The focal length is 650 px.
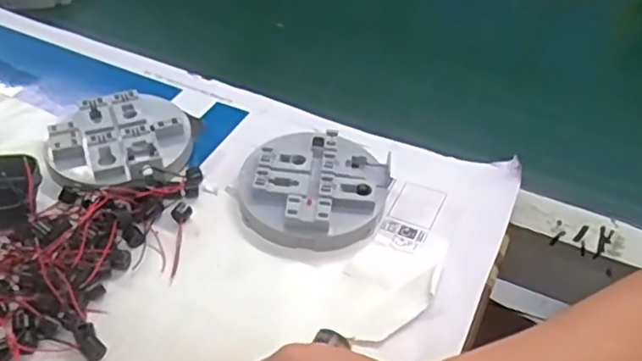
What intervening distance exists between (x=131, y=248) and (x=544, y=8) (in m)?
0.61

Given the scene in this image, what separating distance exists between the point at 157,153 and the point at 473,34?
23.77 inches

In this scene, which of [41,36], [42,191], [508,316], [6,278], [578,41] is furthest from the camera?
[578,41]

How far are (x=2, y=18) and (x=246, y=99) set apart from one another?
0.27m

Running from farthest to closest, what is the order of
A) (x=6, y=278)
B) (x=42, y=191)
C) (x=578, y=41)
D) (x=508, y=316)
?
(x=578, y=41) > (x=508, y=316) > (x=42, y=191) > (x=6, y=278)

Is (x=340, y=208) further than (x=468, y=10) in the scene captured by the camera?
No

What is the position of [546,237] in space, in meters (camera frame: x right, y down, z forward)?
(0.156, 0.040, 0.448)

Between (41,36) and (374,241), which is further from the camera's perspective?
(41,36)

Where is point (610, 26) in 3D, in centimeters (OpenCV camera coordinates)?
(34.8, -18.5, 77.9)

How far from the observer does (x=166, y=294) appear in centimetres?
39.7

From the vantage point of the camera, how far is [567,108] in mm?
942

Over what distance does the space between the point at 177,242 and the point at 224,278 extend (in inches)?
1.67

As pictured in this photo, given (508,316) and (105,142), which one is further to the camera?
(508,316)

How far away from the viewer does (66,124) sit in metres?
0.47

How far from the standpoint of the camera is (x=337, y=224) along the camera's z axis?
1.391 feet

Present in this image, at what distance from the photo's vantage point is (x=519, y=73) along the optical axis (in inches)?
36.70

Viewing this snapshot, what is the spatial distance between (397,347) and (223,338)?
101 millimetres

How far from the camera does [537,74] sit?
2.988 ft

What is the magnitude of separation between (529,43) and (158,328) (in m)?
0.68

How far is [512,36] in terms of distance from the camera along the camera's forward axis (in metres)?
0.88

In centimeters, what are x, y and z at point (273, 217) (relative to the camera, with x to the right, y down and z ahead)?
(-3.1, 2.4, 42.1)

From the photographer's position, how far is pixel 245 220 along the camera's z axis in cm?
44.2

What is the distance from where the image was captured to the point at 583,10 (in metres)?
0.78
